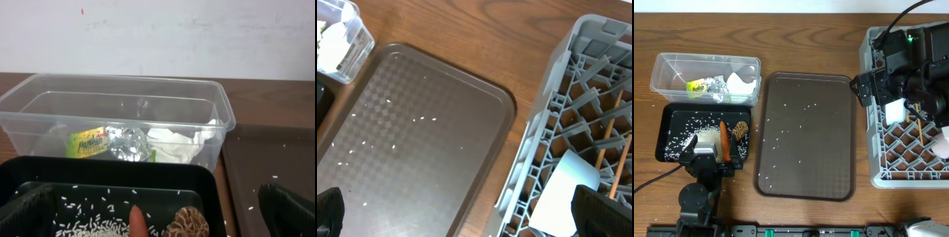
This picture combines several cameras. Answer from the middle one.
How far must I translate sideways so my jaws align with the white bowl seen at (560, 193) in millimetres? Answer: Around 116mm right.
How far to the side of the end effector does the rack seen at (564, 103) lie in millimetres? Answer: Should be 183mm right.
How much does the wrist need to advance for the fingertips to be even with the rack seen at (564, 103) in millimetres? Answer: 298mm or so.
How much further along its pointing direction must the tool tip go to reach the level of the white bowl seen at (560, 193) in millimetres? Answer: That'd be 127mm.
What left-right shift would put the TCP in line with the chopsticks seen at (609, 128) in millimetres? Answer: About 250mm right.
What's the forward offset of the chopsticks seen at (609, 128) from the fingertips along the tool axis in millimetres? Answer: 262mm forward.
